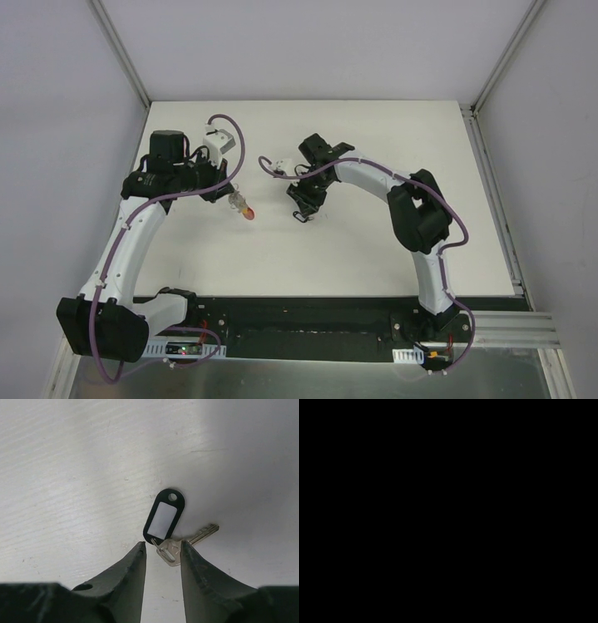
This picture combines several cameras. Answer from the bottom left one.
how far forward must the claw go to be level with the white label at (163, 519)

0.026 m

